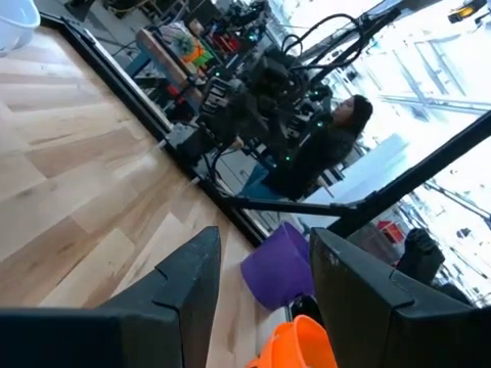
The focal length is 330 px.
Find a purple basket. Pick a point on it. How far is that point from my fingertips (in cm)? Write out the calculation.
Where the fingertips would meet: pixel (269, 244), depth ≈ 11.0 cm
Purple basket: pixel (275, 270), depth ≈ 58.7 cm
Forward = object depth - fingertip depth = 58.7 - 11.0 = 47.7 cm
Right of the fingertips ≈ 5.6 cm
Down from the fingertips ≈ 12.9 cm
Total distance = sqrt(forward^2 + right^2 + down^2) = sqrt(47.7^2 + 5.6^2 + 12.9^2) = 49.7 cm
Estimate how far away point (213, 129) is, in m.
0.723
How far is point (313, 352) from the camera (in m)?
0.401
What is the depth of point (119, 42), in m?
4.286
